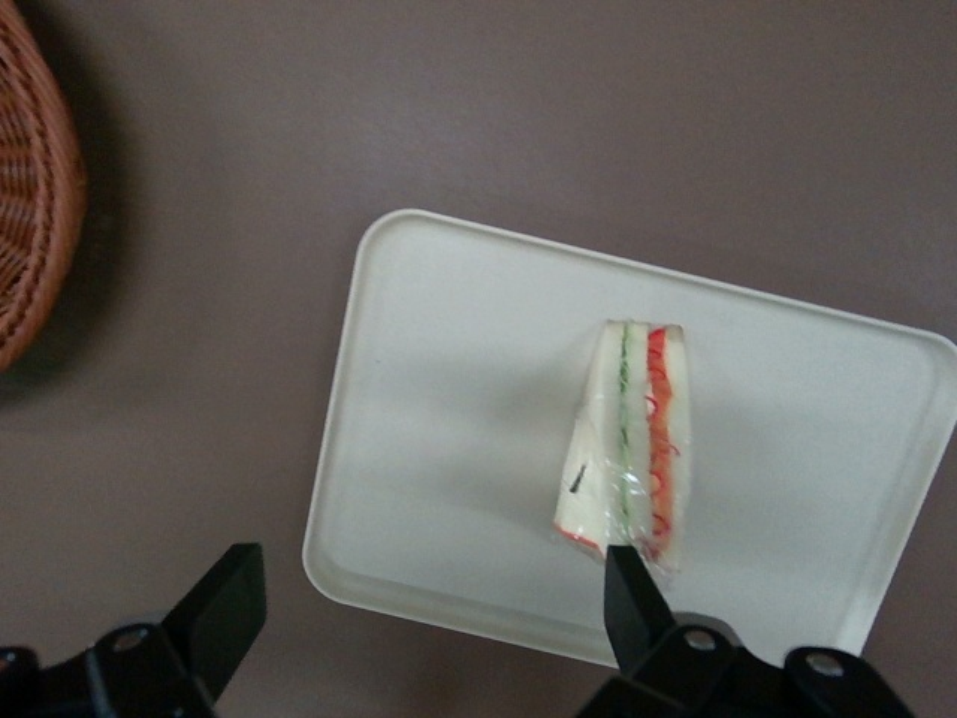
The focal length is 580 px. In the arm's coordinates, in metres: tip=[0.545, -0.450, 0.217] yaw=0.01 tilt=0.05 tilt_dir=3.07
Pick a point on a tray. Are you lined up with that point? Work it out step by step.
Tray: at (826, 407)
Spot straight below the gripper: (479, 396)
Offset right in the picture ~ 0.216 m
Offset up in the picture ~ -0.008 m
Picture right, in the arm's axes = (cos(yaw), sin(yaw)) = (cos(0.01), sin(0.01)) = (1.000, 0.010)
Picture up, in the arm's axes = (-sin(yaw), cos(yaw)) = (-0.010, 1.000)
Move = offset right * picture right + offset up * picture up = 0.216 * (1.000, 0.010) + (-0.008) * (-0.010, 1.000) = (0.216, -0.006) m
Target = tip + move = (0.545, -0.450) + (0.216, -0.006) = (0.761, -0.456) m
Length of the move = sqrt(0.216**2 + (-0.006)**2) = 0.216 m
Lined up (within 0.02 m)? 0.216 >= 0.02, so no
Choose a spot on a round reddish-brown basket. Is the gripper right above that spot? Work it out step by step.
Round reddish-brown basket: at (41, 165)
Spot straight below the gripper: (479, 396)
Offset right in the picture ~ -0.226 m
Offset up in the picture ~ 0.137 m
Picture right, in the arm's axes = (cos(yaw), sin(yaw)) = (cos(0.01), sin(0.01)) = (1.000, 0.010)
Picture up, in the arm's axes = (-sin(yaw), cos(yaw)) = (-0.010, 1.000)
Move = offset right * picture right + offset up * picture up = -0.226 * (1.000, 0.010) + 0.137 * (-0.010, 1.000) = (-0.227, 0.135) m
Target = tip + move = (0.545, -0.450) + (-0.227, 0.135) = (0.318, -0.315) m
Length of the move = sqrt((-0.227)**2 + 0.135**2) = 0.264 m
Lined up (within 0.02 m)? 0.264 >= 0.02, so no
